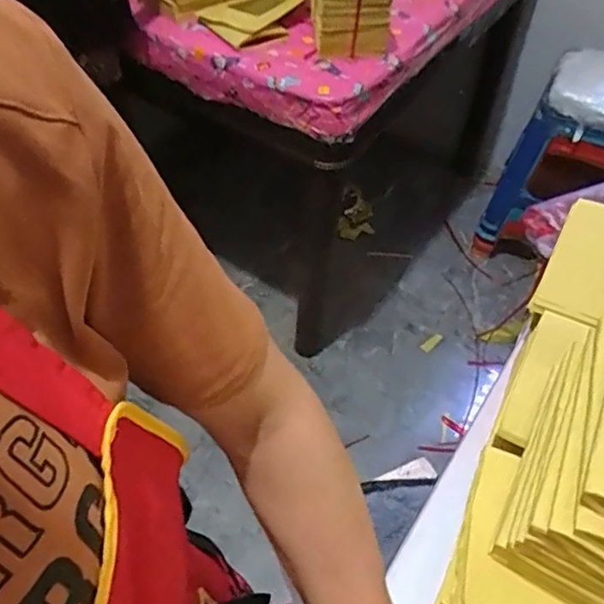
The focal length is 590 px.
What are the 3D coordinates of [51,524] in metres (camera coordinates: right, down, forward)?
(-0.080, 0.071, 0.190)

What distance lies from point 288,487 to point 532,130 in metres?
1.48

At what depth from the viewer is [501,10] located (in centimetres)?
145.8

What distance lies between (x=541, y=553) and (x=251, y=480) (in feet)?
0.57

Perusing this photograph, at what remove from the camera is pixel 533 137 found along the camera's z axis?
157.0cm

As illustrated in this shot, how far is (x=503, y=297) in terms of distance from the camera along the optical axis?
1.82m

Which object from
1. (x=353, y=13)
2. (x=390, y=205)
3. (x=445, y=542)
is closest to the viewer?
(x=445, y=542)

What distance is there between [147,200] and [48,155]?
2.30 inches

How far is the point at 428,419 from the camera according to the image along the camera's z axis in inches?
61.57

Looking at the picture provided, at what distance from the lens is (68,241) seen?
21.3cm

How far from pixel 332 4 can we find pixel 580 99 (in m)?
0.81

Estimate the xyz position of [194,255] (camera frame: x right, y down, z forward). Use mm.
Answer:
(-52, -23, 287)

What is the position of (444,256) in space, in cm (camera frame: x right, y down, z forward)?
(47.3, -15.3, 198.1)

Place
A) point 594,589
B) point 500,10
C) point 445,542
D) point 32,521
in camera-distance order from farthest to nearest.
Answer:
1. point 500,10
2. point 445,542
3. point 594,589
4. point 32,521

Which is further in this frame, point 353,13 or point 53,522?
point 353,13

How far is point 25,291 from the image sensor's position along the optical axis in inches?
8.14

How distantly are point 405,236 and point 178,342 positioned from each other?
2.10 m

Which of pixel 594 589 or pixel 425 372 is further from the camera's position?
pixel 425 372

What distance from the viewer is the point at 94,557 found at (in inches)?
8.10

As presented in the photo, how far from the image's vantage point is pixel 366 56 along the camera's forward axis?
106.4cm

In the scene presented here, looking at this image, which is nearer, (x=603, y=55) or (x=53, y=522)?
(x=53, y=522)

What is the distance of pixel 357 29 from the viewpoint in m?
1.03

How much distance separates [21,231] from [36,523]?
95 mm
